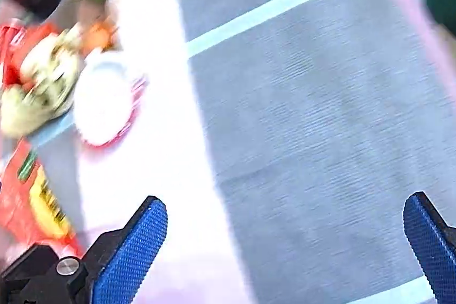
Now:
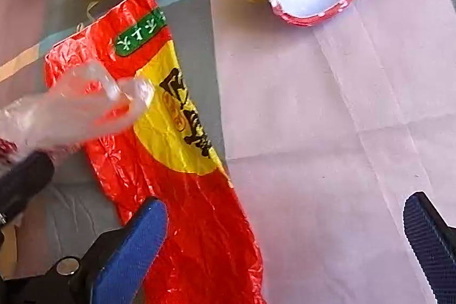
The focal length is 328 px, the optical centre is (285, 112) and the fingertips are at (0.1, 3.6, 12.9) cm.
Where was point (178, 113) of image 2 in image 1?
[52, 211]
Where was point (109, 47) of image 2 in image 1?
[16, 175]
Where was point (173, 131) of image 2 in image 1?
[52, 219]
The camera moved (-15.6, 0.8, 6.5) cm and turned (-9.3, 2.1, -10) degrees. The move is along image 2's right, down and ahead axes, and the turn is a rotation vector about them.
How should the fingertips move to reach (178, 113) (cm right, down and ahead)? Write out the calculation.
In image 1: (52, 211)
Lens distortion: too large to triangulate
Depth by eye ≈ 15.2 cm
Right of the camera ≈ -5.2 cm
Down from the camera ≈ 0.1 cm
From the fingertips = (right, down, depth) - fingertips = (-5.2, 0.1, 15.2) - (0.1, 3.6, 12.9) = (-5.3, -3.5, 2.3) cm
Between the fingers? no
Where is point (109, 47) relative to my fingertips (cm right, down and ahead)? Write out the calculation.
In image 1: (16, 175)
Lens distortion: too large to triangulate
Depth by eye ≈ 15.3 cm
Right of the camera ≈ -9.3 cm
Down from the camera ≈ -3.4 cm
From the fingertips = (right, down, depth) - fingertips = (-9.3, -3.4, 15.3) - (0.1, 3.6, 12.9) = (-9.4, -7.0, 2.4) cm
Between the fingers? no
